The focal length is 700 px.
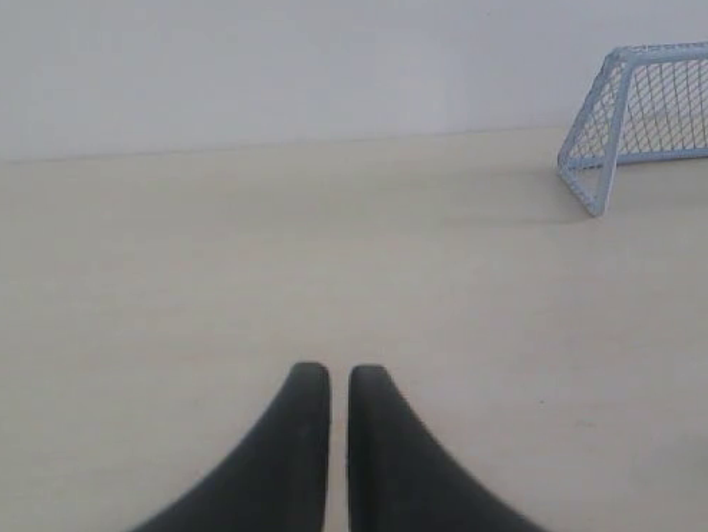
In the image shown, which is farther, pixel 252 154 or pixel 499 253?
pixel 252 154

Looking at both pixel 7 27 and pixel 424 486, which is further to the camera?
pixel 7 27

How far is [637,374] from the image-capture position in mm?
392

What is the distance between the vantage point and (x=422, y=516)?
0.071 meters

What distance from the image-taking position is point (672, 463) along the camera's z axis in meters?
0.340

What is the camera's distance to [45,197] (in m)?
0.624

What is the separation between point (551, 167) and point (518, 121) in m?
0.092

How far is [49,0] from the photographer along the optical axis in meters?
0.605

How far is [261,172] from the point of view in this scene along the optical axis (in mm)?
643

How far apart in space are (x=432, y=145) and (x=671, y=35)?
0.786 ft

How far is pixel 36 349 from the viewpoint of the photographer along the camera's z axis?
0.447 m

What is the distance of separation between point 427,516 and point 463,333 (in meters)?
0.366

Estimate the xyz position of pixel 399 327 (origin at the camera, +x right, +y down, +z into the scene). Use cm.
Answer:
(2.8, 3.8, 44.0)

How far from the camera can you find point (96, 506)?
1.128 feet

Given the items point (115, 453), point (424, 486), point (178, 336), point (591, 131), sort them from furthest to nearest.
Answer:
1. point (591, 131)
2. point (178, 336)
3. point (115, 453)
4. point (424, 486)

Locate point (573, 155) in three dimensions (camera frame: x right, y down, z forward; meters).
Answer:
(0.181, -0.091, 0.582)

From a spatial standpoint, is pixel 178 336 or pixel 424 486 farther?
pixel 178 336

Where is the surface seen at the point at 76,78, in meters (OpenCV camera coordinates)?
(-0.254, -0.172, 0.645)

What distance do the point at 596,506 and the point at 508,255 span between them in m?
0.211

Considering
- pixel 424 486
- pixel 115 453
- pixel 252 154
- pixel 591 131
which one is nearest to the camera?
pixel 424 486

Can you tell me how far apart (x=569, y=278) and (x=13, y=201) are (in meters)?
0.469

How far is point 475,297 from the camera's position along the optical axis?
1.518 feet

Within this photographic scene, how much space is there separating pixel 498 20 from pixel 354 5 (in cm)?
13.1
